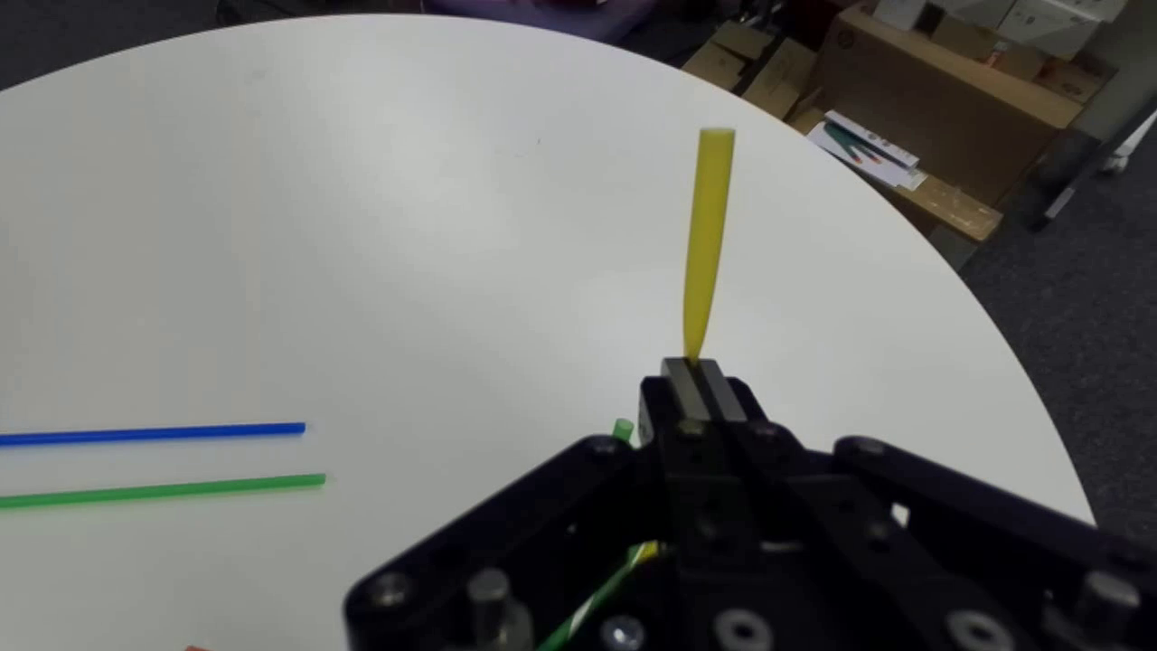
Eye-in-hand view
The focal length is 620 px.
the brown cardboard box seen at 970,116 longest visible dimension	60 cm.
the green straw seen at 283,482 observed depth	46 cm.
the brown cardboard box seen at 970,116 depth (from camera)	154 cm.
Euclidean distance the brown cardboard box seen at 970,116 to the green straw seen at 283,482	174 cm.
